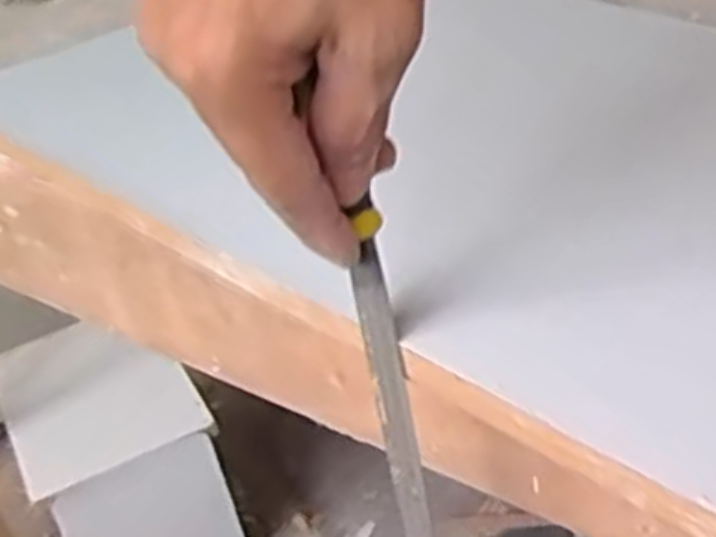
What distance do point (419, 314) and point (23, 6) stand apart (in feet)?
2.145

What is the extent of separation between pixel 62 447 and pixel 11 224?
581mm

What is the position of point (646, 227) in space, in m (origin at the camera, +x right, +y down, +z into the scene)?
(0.136, -0.020, 0.451)

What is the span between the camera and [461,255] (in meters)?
0.443

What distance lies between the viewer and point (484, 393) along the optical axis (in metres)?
0.364

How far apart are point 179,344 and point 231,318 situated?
0.212 ft

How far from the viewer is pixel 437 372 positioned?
384 millimetres

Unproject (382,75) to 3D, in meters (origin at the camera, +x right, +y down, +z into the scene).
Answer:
(0.008, -0.059, 0.304)

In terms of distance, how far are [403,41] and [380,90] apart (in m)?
0.019

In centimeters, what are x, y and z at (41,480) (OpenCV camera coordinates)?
(-34.7, 23.9, 118.4)

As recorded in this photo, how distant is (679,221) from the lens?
0.453 meters

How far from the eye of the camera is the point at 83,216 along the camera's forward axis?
62.4cm

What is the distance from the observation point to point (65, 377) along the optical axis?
1.350 metres

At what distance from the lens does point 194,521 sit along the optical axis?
1.314 m

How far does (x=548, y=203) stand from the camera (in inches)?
18.54

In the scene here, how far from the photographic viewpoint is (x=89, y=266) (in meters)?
0.648
